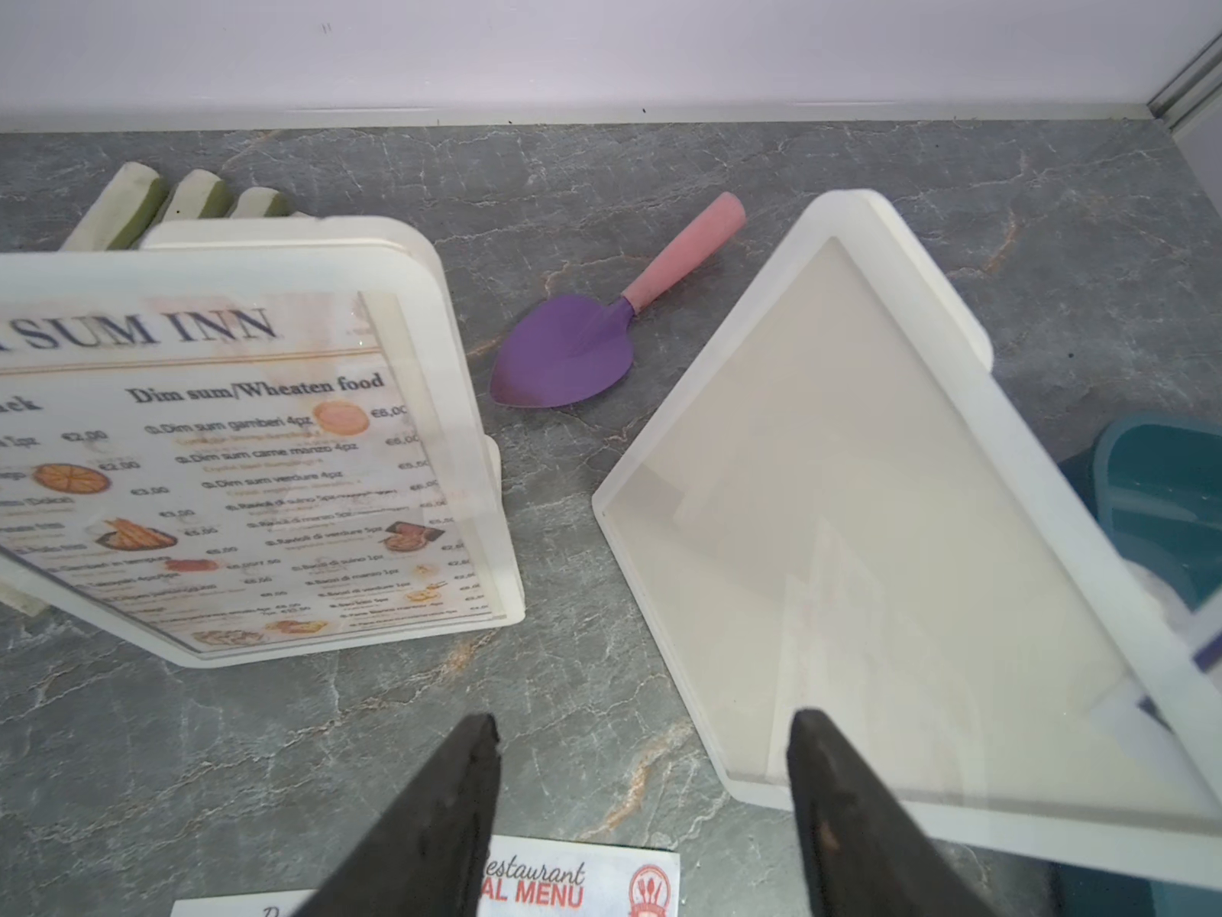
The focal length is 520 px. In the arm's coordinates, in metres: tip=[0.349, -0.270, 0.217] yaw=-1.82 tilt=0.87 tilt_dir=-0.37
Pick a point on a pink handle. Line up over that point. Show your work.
Pink handle: pixel (720, 221)
Where the gripper would land: (580, 699)
Offset right in the picture ≈ 0.085 m
Offset up in the picture ≈ 0.286 m
Picture right, in the arm's axes = (cos(yaw), sin(yaw)) = (cos(-1.82), sin(-1.82)) = (-0.247, -0.969)
Picture up, in the arm's axes = (-sin(yaw), cos(yaw)) = (0.969, -0.247)
Move = offset right × picture right + offset up × picture up = 0.085 × (-0.247, -0.969) + 0.286 × (0.969, -0.247) = (0.256, -0.153) m
New position = tip + move = (0.349, -0.270) + (0.256, -0.153) = (0.605, -0.423) m
Distance to move = √(0.256² + (-0.153)²) = 0.298 m
Lined up before the move (within 0.02 m)? 0.298 ≥ 0.02, so no
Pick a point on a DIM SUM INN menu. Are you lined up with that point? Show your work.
DIM SUM INN menu: pixel (180, 450)
Where the gripper would land: (580, 699)
Offset right in the picture ≈ -0.122 m
Offset up in the picture ≈ 0.066 m
Picture right, in the arm's axes = (cos(yaw), sin(yaw)) = (cos(-1.82), sin(-1.82)) = (-0.247, -0.969)
Picture up, in the arm's axes = (-sin(yaw), cos(yaw)) = (0.969, -0.247)
Move = offset right × picture right + offset up × picture up = -0.122 × (-0.247, -0.969) + 0.066 × (0.969, -0.247) = (0.094, 0.102) m
New position = tip + move = (0.349, -0.270) + (0.094, 0.102) = (0.443, -0.168) m
Distance to move = √(0.094² + 0.102²) = 0.139 m
Lined up (within 0.02 m)? 0.139 ≥ 0.02, so no
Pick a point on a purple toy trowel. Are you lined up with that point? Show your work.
Purple toy trowel: pixel (567, 351)
Where the gripper would land: (580, 699)
Offset right in the picture ≈ -0.017 m
Offset up in the picture ≈ 0.199 m
Picture right, in the arm's axes = (cos(yaw), sin(yaw)) = (cos(-1.82), sin(-1.82)) = (-0.247, -0.969)
Picture up, in the arm's axes = (-sin(yaw), cos(yaw)) = (0.969, -0.247)
Move = offset right × picture right + offset up × picture up = -0.017 × (-0.247, -0.969) + 0.199 × (0.969, -0.247) = (0.197, -0.033) m
New position = tip + move = (0.349, -0.270) + (0.197, -0.033) = (0.546, -0.303) m
Distance to move = √(0.197² + (-0.033)²) = 0.200 m
Lined up (within 0.02 m)? 0.200 ≥ 0.02, so no
